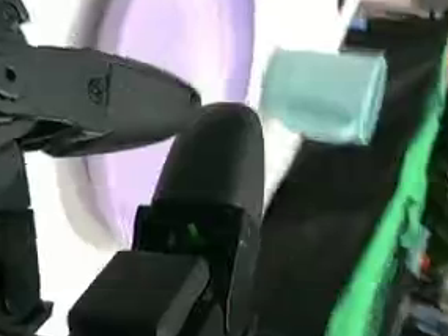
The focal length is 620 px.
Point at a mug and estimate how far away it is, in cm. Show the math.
Position in the image: (324, 96)
Endpoints: (319, 141), (324, 54)
Apparent size = √((324 − 319)² + (141 − 54)²) = 87 px
Actual size ≈ 7.9 cm
Depth = focal length × actual size / apparent size = 620 × 7.9 / 87 = 56.3 cm
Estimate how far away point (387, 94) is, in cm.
104.1
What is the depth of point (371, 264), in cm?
97.3
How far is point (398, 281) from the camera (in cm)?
134.7
